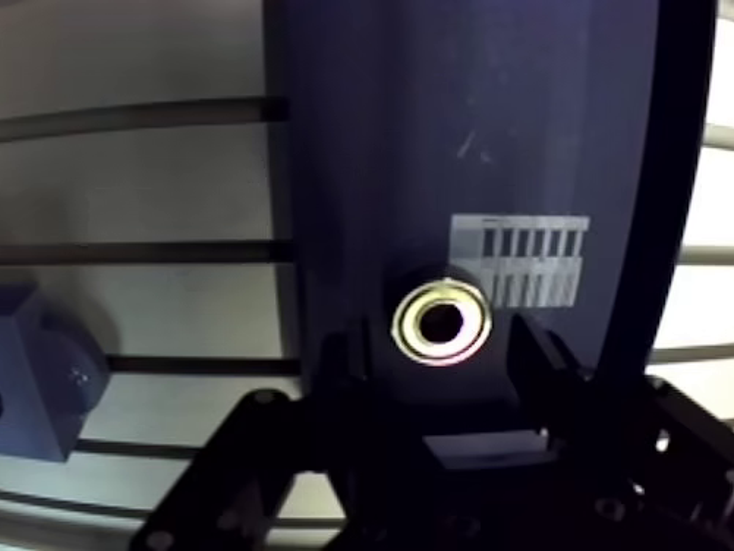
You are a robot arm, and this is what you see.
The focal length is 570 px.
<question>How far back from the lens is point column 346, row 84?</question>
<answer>6.4 inches.</answer>
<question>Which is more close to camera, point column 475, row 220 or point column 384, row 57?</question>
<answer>Point column 384, row 57.</answer>
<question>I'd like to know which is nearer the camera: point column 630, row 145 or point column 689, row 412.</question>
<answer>Point column 689, row 412.</answer>
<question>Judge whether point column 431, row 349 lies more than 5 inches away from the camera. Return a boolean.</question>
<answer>True</answer>
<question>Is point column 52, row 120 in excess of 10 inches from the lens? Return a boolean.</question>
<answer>False</answer>
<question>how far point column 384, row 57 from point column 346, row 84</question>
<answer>0.6 inches.</answer>
